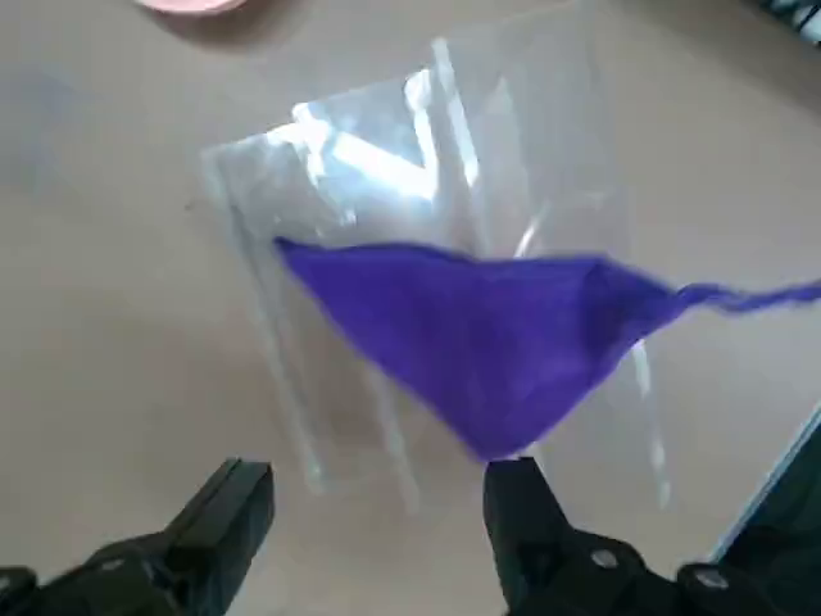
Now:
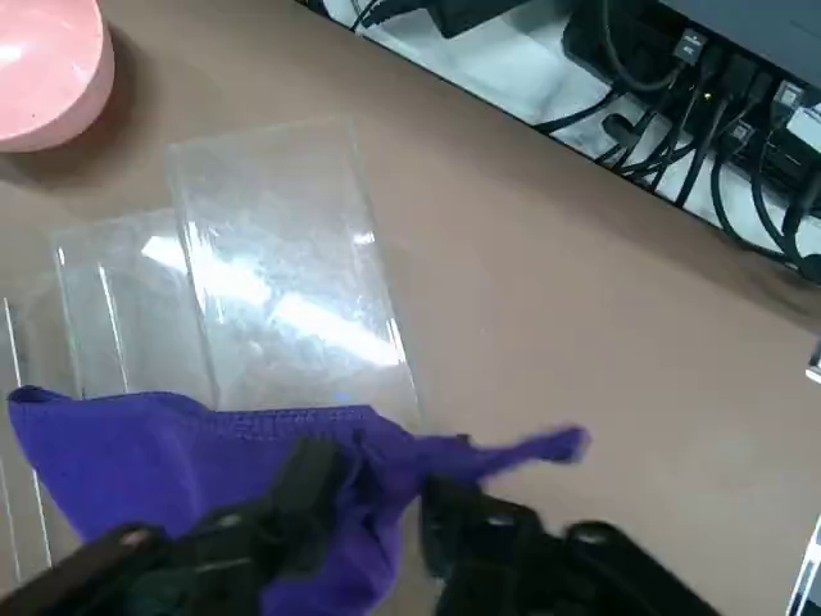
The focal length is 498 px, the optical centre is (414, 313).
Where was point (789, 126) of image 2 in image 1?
out of view
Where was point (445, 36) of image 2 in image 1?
out of view
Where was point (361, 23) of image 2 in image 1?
out of view
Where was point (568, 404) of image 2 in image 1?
[684, 241]
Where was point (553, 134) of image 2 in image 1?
out of view
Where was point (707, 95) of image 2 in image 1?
out of view
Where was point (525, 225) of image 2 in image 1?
[668, 72]
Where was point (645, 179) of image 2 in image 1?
[798, 15]
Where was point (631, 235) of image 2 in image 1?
[769, 81]
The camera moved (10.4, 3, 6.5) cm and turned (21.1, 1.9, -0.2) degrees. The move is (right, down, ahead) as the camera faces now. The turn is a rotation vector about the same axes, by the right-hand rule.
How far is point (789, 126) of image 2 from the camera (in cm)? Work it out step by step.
Match in image 1: out of view, so can't triangulate
Estimated depth ≈ 35.0 cm
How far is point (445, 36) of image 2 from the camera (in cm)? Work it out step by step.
Match in image 1: out of view, so can't triangulate
Estimated depth ≈ 37.9 cm
